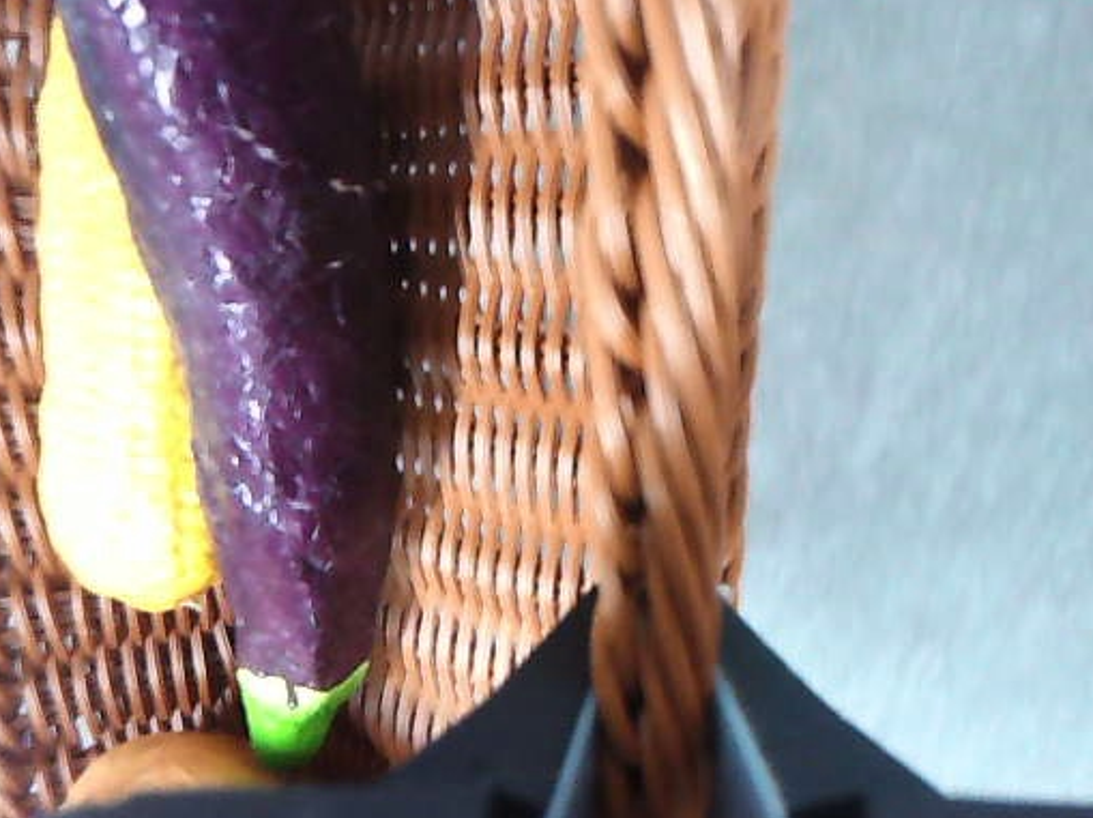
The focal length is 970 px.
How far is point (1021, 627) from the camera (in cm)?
30.2
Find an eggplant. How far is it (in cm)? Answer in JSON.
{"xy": [250, 273], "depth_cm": 15.3}
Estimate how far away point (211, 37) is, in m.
0.140
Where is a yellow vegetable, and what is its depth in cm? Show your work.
Pixel: (106, 424)
Edges: (49, 60), (141, 611)
Size in pixels = √((141 - 49)² + (611 - 60)²) = 559 px
Real size ≈ 11.1 cm
Depth = focal length × real size / size in pixels = 970 × 11.1 / 559 = 19.3 cm
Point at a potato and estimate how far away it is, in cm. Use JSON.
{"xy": [164, 767], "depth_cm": 21.1}
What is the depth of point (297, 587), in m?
0.177
